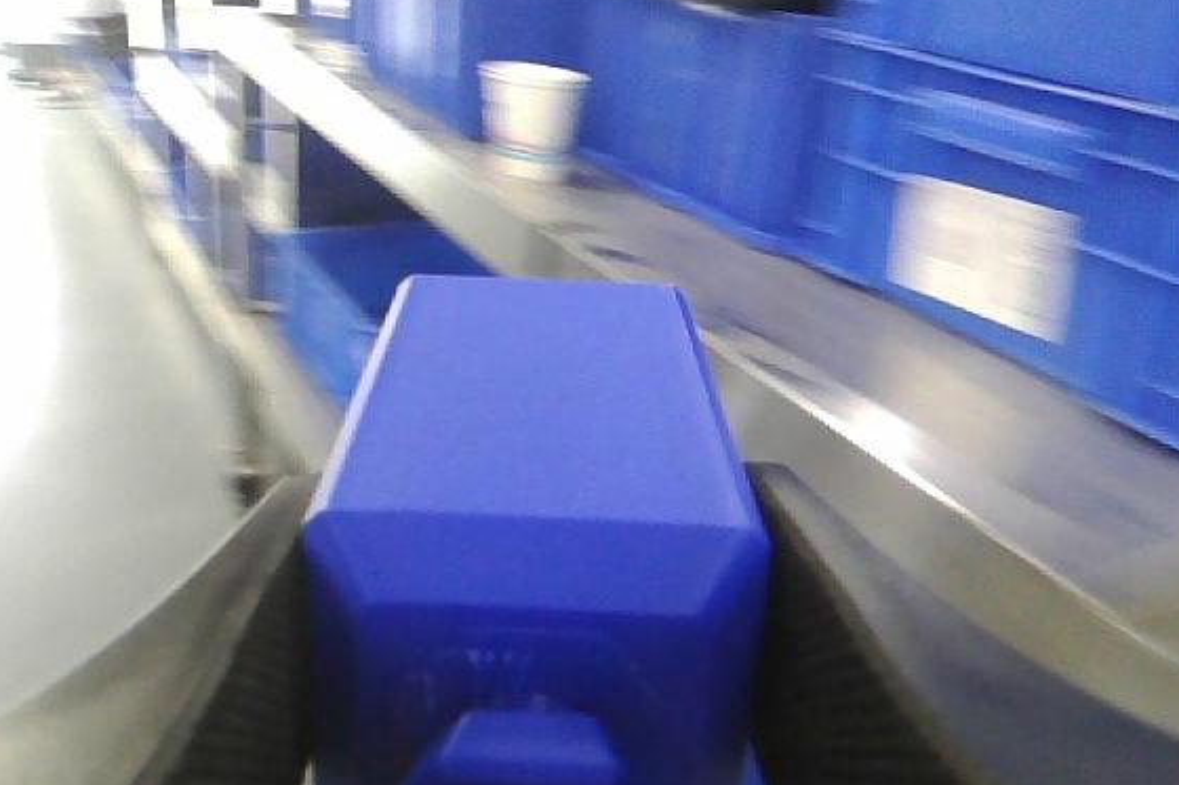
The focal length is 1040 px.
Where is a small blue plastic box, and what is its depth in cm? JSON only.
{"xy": [533, 451], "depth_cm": 10.6}
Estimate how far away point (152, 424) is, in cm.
247.1
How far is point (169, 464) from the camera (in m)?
2.311
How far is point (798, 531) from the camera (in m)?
0.101
